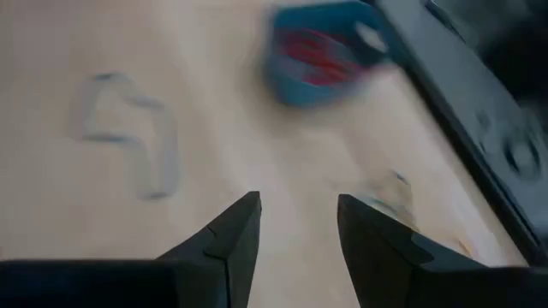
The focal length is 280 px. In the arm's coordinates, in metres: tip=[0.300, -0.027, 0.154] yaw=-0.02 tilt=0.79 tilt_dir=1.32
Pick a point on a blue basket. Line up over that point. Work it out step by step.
Blue basket: pixel (331, 18)
Spot straight below the gripper: (245, 244)
Error right in the image ≈ 0.093 m
Error up in the image ≈ 0.274 m
Image right, in the arm's axes = (cos(yaw), sin(yaw)) = (cos(-0.02), sin(-0.02)) = (1.000, -0.020)
Image up, in the arm's axes = (-sin(yaw), cos(yaw)) = (0.020, 1.000)
Move = error right × image right + error up × image up = 0.093 × (1.000, -0.020) + 0.274 × (0.020, 1.000) = (0.098, 0.272) m
New position = tip + move = (0.300, -0.027) + (0.098, 0.272) = (0.398, 0.245) m
Length of the move = √(0.098² + 0.272²) = 0.289 m
Lined up before moving (within 0.02 m)? 0.289 ≥ 0.02, so no
